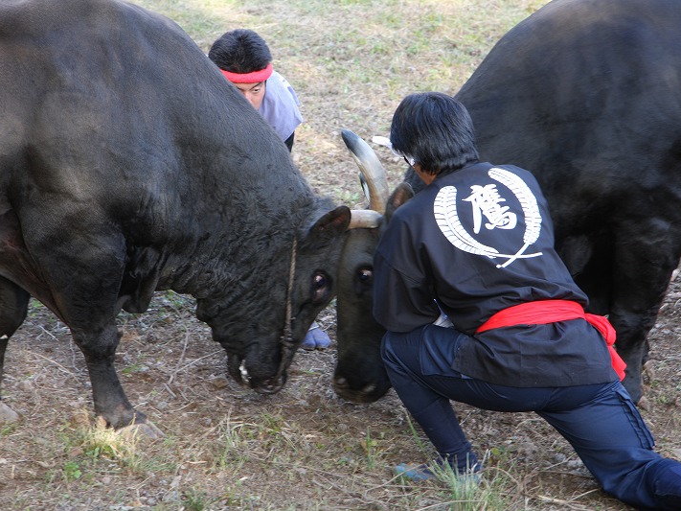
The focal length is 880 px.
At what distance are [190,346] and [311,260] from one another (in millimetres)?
1160

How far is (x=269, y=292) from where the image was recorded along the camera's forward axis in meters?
4.70

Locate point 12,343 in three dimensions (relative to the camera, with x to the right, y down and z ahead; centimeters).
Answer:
(-190, 51, 508)

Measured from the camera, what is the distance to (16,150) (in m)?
3.83

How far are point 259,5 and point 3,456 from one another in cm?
807

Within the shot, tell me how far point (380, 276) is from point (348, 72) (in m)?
5.88

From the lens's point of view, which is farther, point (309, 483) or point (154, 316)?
point (154, 316)

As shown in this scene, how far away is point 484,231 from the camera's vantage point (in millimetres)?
3659

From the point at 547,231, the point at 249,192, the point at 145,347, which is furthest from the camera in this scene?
the point at 145,347

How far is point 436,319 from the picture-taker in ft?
12.9

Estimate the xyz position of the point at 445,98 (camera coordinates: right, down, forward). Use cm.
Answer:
(47, -71, 395)

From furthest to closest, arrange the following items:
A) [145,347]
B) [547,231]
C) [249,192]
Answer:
[145,347], [249,192], [547,231]

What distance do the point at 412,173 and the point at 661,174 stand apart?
1293 mm

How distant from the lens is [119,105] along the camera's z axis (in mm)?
3968

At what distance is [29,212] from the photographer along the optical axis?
3923 millimetres

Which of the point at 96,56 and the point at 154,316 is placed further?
the point at 154,316

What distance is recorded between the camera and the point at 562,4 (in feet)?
16.3

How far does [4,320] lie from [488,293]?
2510 mm

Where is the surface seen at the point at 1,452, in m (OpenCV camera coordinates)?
(-1.60, 0.93, 4.14)

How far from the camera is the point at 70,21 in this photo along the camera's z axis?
3.98 meters

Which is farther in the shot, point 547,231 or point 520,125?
point 520,125

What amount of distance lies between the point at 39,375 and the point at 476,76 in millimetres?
2942

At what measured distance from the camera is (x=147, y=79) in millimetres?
4121
